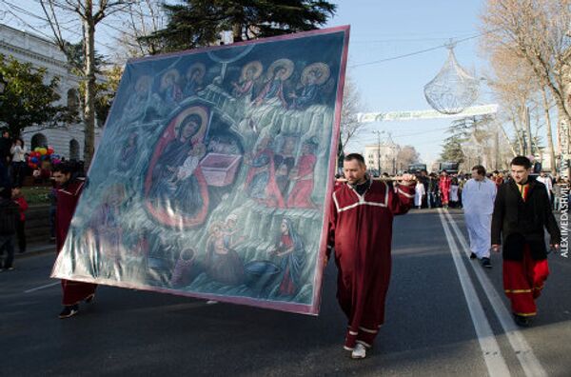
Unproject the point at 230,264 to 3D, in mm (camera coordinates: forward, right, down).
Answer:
(4461, -533, 737)

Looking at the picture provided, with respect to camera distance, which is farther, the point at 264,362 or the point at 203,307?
the point at 203,307

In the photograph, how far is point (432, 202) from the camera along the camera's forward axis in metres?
25.6

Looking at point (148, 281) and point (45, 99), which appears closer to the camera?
point (148, 281)

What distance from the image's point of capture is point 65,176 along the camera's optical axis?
5.82m

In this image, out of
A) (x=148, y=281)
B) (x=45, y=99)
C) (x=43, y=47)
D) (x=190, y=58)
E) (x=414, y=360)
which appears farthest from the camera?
(x=43, y=47)

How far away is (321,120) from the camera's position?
4570 millimetres

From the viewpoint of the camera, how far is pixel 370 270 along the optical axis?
4.18 m

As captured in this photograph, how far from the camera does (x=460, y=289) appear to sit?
6.57 meters

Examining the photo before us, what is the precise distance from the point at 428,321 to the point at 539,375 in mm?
1508

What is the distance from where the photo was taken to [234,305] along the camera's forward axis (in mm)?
5914

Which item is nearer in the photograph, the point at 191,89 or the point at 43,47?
the point at 191,89

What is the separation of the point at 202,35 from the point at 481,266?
14.8m

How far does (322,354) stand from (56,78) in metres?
20.7

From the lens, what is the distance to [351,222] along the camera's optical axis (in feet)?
14.0

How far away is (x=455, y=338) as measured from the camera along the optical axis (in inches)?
179

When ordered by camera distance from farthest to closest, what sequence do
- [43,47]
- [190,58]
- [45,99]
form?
1. [43,47]
2. [45,99]
3. [190,58]

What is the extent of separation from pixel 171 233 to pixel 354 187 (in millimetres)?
2001

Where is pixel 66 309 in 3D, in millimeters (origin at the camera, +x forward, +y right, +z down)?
(5539, -2651, 1467)

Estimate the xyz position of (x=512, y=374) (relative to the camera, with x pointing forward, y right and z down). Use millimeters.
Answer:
(3686, 1825, 1496)

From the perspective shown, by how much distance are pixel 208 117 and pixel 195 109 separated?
263 millimetres

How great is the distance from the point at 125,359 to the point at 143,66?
381 centimetres

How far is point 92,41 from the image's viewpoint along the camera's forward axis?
16953 millimetres
